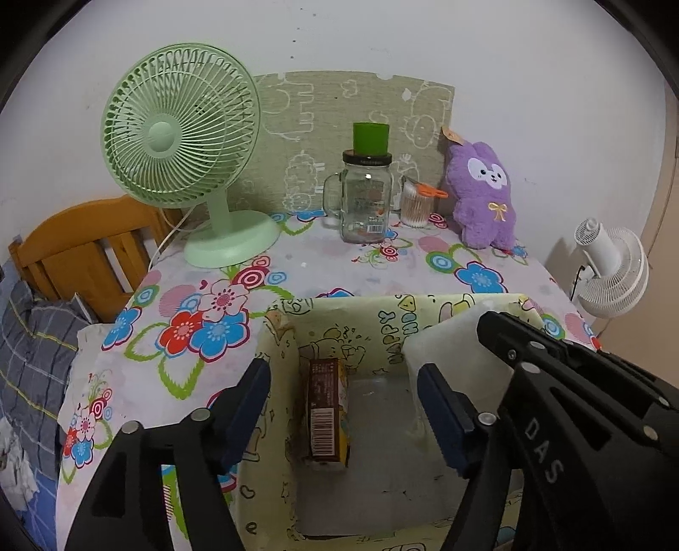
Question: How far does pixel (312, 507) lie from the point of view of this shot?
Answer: Approximately 5.4 inches.

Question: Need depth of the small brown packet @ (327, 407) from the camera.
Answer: Approximately 5.8 inches.

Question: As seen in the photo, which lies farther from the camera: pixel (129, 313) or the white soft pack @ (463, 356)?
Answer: Pixel (129, 313).

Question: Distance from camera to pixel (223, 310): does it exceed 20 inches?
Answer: Nope.

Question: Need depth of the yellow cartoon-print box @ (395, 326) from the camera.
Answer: Approximately 6.9 inches.

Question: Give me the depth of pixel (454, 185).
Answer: Approximately 16.1 inches.

